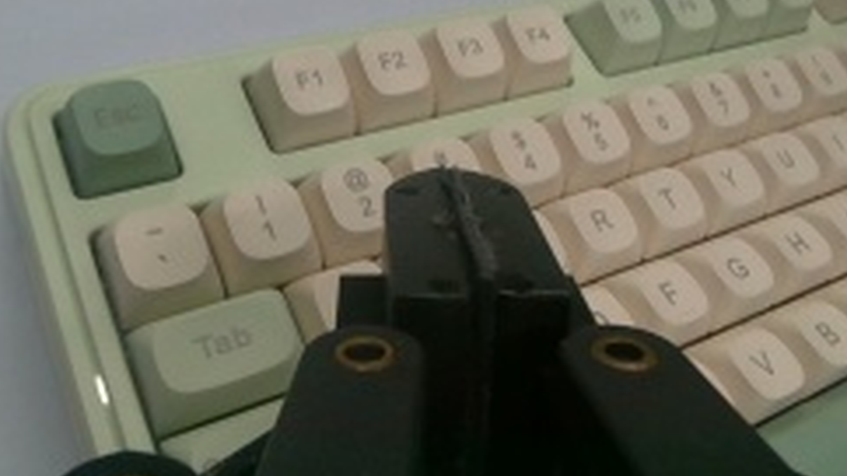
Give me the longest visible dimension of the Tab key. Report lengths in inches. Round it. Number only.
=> 1
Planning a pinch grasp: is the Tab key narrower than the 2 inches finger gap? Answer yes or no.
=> yes
